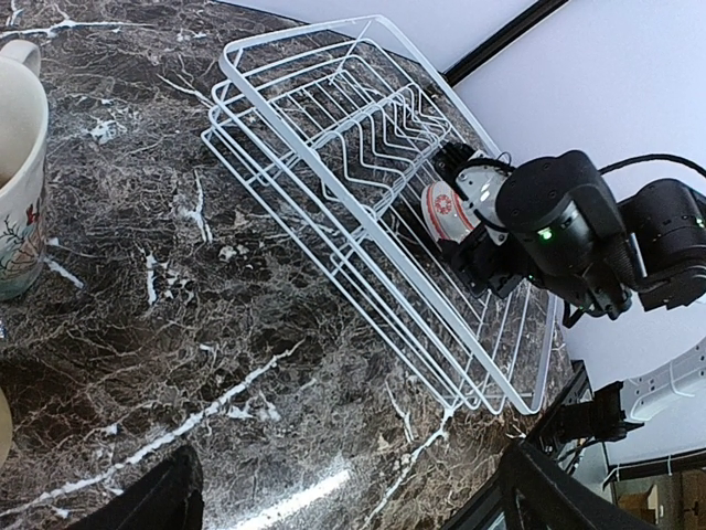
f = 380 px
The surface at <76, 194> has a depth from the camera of 24.1 centimetres.
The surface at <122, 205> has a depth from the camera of 26.3 centimetres.
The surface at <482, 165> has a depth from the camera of 29.4 centimetres.
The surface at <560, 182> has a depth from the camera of 19.6 centimetres.
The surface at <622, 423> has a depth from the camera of 41.0 centimetres.
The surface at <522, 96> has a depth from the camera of 72.6 centimetres.
